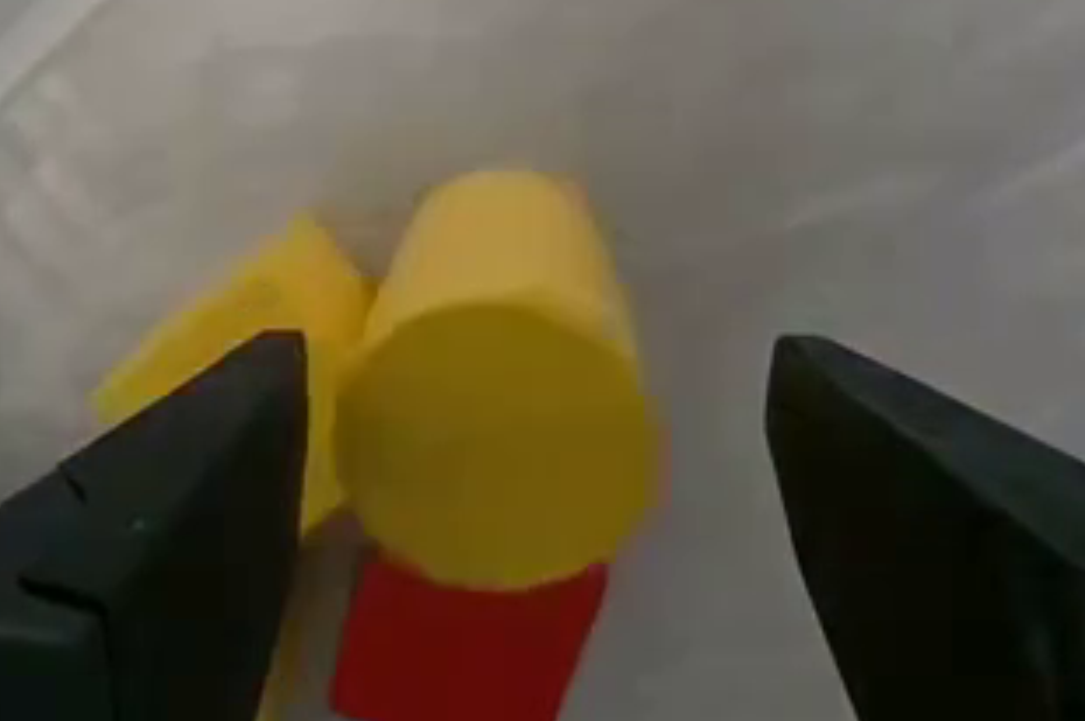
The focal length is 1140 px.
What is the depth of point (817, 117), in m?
0.16
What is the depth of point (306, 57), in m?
0.16
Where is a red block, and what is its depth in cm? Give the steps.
Position in the image: (463, 649)
Edges: (352, 603), (575, 673)
Size in pixels = sqrt((575 - 352)**2 + (673 - 603)**2) = 234 px
Real size ~ 2.9 cm
Distance = focal length * real size / size in pixels = 1140 * 2.9 / 234 = 14.1 cm
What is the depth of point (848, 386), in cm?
9.0
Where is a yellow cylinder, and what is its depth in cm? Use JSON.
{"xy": [495, 379], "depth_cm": 10.1}
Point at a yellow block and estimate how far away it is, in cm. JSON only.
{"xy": [281, 288], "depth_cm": 14.9}
